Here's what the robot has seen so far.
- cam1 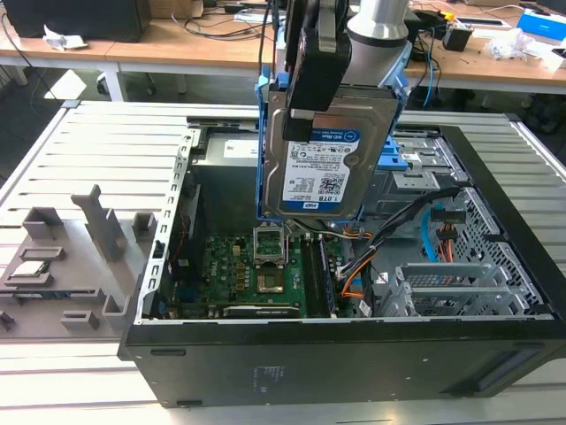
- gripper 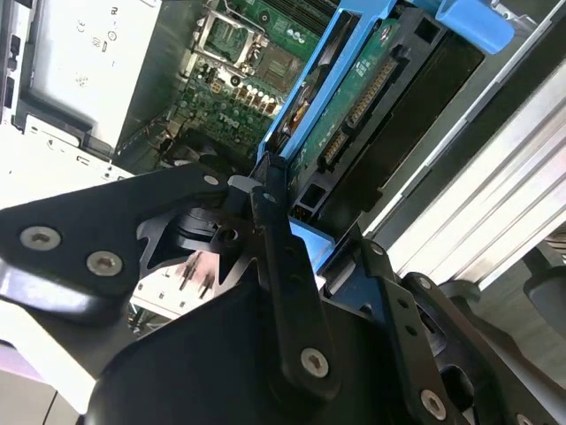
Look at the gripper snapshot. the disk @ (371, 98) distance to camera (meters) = 0.11
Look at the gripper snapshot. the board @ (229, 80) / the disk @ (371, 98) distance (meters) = 0.33
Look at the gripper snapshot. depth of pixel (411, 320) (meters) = 0.09
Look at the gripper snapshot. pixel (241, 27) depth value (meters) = 0.37
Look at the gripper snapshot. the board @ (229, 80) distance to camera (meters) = 0.41
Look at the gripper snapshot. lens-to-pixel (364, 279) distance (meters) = 0.11
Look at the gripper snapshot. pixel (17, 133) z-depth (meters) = 0.29
